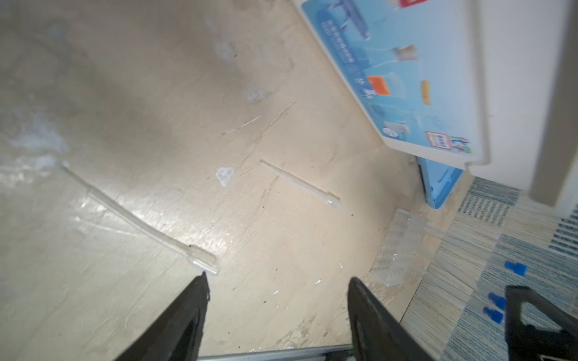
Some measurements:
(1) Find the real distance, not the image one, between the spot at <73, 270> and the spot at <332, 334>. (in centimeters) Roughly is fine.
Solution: 41cm.
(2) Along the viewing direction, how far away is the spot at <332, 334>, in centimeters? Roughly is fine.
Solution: 38cm.
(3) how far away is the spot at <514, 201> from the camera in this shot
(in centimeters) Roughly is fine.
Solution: 61cm.
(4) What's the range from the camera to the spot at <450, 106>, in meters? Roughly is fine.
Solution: 0.15m.
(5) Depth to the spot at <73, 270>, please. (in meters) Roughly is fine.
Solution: 0.14m.
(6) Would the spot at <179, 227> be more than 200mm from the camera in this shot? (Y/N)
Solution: N.
